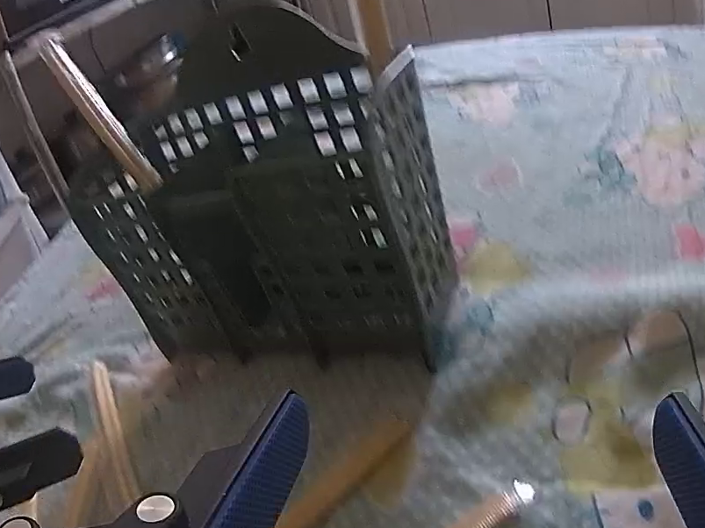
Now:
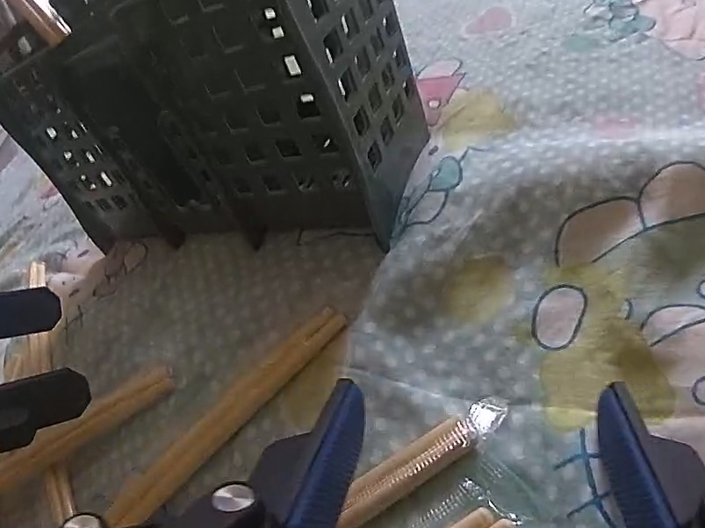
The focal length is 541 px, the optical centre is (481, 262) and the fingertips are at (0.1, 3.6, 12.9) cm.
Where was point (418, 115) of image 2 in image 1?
[451, 263]
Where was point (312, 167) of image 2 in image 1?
[382, 310]
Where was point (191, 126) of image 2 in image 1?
[282, 271]
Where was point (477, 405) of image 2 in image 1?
[517, 483]
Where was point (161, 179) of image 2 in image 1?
[242, 308]
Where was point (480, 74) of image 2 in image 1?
[497, 227]
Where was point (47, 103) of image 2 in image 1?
[134, 232]
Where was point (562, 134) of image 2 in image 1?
[567, 282]
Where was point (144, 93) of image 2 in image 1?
[248, 244]
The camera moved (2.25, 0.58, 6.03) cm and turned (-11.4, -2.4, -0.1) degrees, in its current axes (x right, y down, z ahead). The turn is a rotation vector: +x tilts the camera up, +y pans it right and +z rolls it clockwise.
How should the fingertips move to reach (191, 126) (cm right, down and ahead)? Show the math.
Same point in image 1: (282, 271)
Lens distortion: too large to triangulate
Depth: about 15.9 cm
Right of the camera: about -9.7 cm
Down from the camera: about -4.6 cm
From the fingertips = (right, down, depth) - fingertips = (-9.7, -4.6, 15.9) - (0.1, 3.6, 12.9) = (-9.8, -8.2, 3.0) cm
Would closing now pinch that exact spot? no
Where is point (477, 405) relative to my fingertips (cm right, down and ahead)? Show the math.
Same point in image 1: (517, 483)
Lens distortion: small
Corrected for the turn = (517, 483) rotated by (11.4, 2.4, 0.1) degrees = (537, 366)
Shift in x = 537 - 477 = 60 px
Pixels from centre = 537 - 481 = 56 px
Depth = (focal length * move right - pixels from centre * move ahead) / shift = (541 * 2.25 - 56 * 6.03) / 60 = (1217.25 - 337.68) / 60 = 879.57 / 60 = 14.7 cm
Right of the camera = (x - centre x) * depth / focal length = (477 - 481) * 14.7 / 541 = -0.1 cm
Down from the camera = (y - centre y) * depth / focal length = (405 - 262) * 14.7 / 541 = 3.9 cm
From the fingertips = (right, down, depth) - fingertips = (-0.1, 3.9, 14.7) - (0.1, 3.6, 12.9) = (-0.2, 0.3, 1.8) cm
Would closing now pinch that exact spot? no
